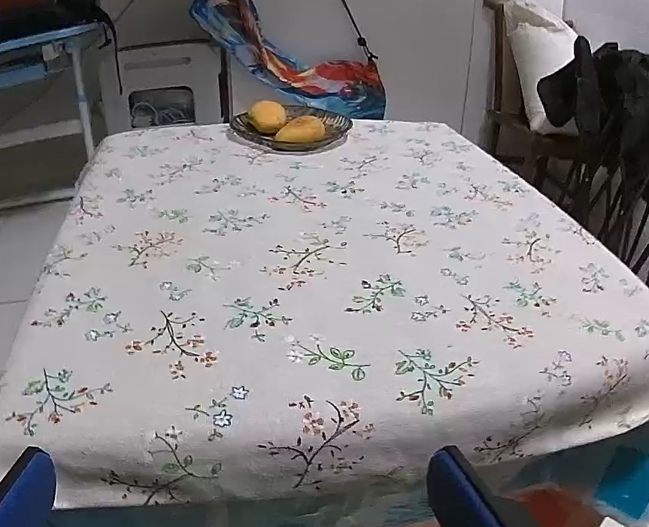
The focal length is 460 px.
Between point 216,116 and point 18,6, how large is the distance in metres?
0.68

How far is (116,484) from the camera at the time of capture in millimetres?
191

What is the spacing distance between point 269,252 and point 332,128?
275 mm

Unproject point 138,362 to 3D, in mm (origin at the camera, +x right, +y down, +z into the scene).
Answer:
(-99, 52, 230)

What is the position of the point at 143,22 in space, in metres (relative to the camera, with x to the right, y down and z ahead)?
(-0.551, -0.821, 1.305)

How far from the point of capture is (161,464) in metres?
0.19

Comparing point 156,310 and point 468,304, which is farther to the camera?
point 468,304

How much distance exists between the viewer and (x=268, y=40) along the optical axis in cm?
124.7

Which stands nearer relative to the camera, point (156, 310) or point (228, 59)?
point (156, 310)

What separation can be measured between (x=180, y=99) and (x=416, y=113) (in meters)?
0.76

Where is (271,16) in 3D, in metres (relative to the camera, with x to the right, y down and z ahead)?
(-0.121, -0.721, 1.211)

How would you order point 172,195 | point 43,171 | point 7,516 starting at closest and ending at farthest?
1. point 7,516
2. point 172,195
3. point 43,171

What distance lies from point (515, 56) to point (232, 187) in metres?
1.32

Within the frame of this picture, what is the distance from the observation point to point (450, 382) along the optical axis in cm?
23.7

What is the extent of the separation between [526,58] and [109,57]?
1256 mm

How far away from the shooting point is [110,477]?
0.19 m

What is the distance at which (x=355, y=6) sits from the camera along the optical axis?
48.96 inches

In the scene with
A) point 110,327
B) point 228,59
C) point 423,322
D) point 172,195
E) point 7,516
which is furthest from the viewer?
point 228,59

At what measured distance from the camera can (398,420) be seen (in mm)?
219

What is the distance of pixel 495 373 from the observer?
24.5cm

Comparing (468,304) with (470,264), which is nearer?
(468,304)

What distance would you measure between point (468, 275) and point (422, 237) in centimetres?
6.0

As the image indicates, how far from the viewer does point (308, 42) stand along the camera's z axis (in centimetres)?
127.6
